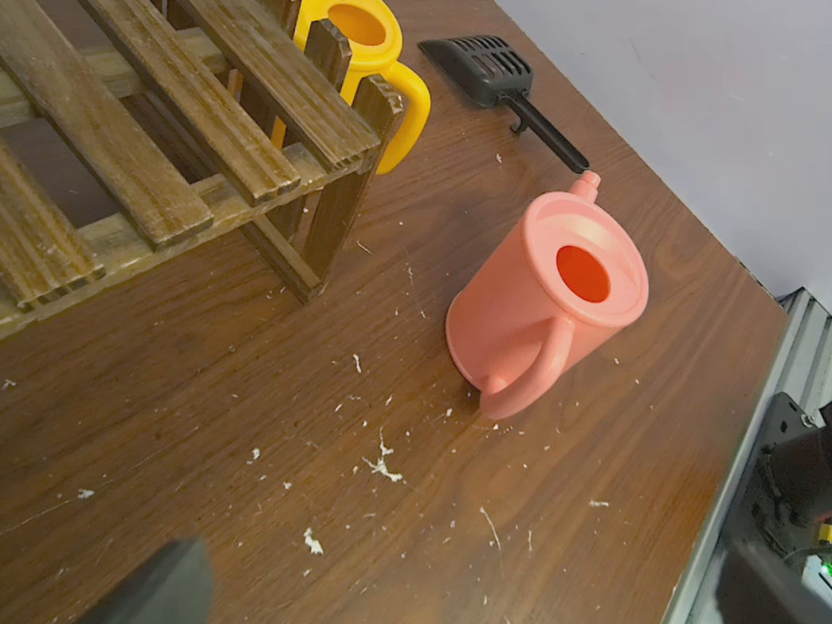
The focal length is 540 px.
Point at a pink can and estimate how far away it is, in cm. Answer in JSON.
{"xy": [556, 290], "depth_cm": 31.8}
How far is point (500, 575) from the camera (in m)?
0.337
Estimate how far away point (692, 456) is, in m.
0.456
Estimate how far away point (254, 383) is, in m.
0.342
